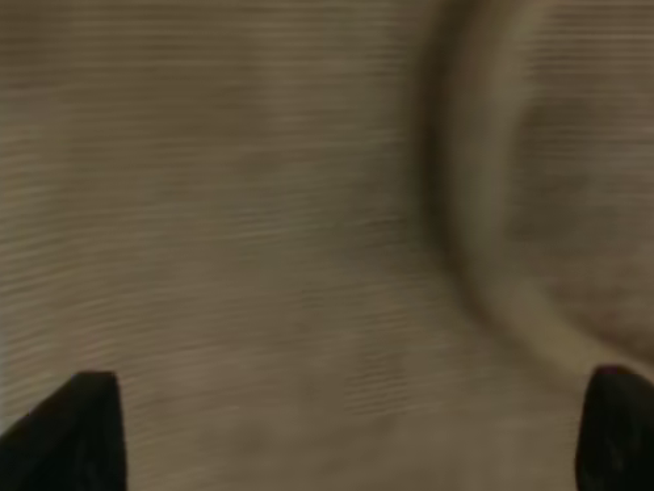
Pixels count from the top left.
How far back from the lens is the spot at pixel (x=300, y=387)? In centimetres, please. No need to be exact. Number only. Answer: 21
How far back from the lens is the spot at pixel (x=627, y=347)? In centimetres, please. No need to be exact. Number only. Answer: 22
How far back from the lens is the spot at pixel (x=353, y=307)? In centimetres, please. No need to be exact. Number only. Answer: 20
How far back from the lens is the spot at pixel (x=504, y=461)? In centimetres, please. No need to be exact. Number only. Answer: 22
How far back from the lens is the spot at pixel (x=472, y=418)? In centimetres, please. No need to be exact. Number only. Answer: 22
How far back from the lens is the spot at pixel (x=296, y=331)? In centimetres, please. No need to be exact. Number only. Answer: 20
